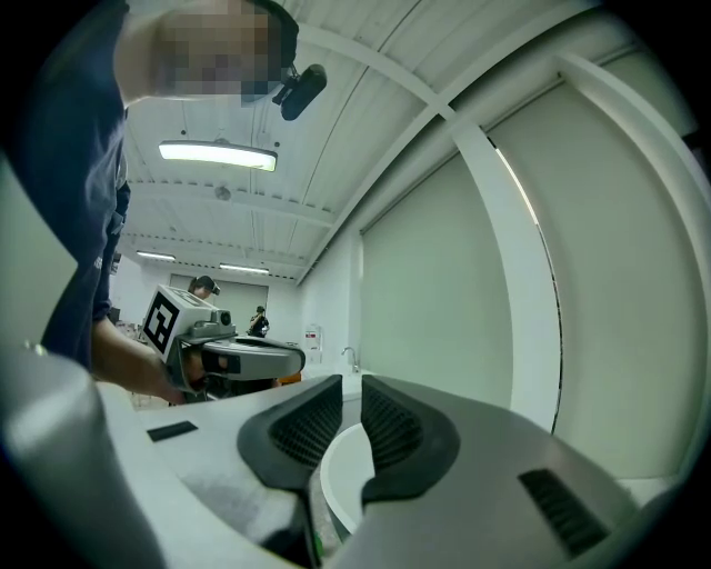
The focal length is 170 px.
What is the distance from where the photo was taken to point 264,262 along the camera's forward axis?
365.1 centimetres

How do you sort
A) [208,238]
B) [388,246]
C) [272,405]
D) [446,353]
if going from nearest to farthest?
[272,405] → [446,353] → [388,246] → [208,238]

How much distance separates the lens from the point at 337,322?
85.57 inches

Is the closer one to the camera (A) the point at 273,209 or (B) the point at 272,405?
(B) the point at 272,405

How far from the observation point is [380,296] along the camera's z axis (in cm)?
168.3

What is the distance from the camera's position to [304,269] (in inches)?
152.10

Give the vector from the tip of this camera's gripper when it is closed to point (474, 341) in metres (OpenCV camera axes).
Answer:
(0.682, 0.252, 0.713)

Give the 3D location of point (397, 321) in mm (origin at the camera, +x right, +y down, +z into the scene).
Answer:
(351, 292, 1423)

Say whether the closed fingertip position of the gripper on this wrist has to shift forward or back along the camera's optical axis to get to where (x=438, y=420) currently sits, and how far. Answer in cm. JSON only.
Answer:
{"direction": "back", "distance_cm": 5.1}

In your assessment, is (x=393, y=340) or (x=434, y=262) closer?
(x=434, y=262)

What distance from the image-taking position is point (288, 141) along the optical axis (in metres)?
1.21

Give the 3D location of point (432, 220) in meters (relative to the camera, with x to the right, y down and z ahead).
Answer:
(0.595, -0.533, 1.197)

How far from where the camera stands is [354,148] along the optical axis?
1332 millimetres

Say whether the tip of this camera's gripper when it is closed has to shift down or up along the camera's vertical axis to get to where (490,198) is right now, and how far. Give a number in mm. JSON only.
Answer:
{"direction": "up", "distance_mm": 533}

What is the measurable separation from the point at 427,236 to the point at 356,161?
1086 millimetres

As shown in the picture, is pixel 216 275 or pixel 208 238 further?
pixel 216 275

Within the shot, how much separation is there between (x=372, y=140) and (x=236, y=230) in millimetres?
2623

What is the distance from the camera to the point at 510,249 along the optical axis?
599 mm

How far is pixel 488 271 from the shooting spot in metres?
0.80

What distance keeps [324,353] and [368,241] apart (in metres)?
1.77

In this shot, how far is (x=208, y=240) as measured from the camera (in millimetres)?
2676

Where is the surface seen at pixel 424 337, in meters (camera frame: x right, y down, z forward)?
(0.493, 0.355, 1.139)

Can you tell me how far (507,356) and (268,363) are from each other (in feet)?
3.35

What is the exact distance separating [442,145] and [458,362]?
157.0 cm

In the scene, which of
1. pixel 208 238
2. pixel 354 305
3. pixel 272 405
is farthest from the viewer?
pixel 208 238

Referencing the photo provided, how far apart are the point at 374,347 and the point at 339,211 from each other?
5.747 feet

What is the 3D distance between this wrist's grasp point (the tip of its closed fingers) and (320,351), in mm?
2760
